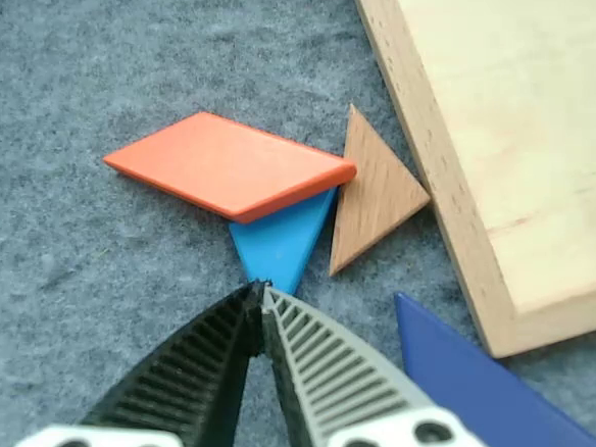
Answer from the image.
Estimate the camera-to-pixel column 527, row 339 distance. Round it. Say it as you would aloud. twelve centimetres
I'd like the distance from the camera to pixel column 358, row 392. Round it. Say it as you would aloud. eight centimetres
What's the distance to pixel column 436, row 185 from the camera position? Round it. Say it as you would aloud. twelve centimetres
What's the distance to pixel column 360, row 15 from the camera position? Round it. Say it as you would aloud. fourteen centimetres
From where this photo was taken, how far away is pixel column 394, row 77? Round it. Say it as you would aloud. thirteen centimetres
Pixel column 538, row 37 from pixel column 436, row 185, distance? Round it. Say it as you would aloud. five centimetres
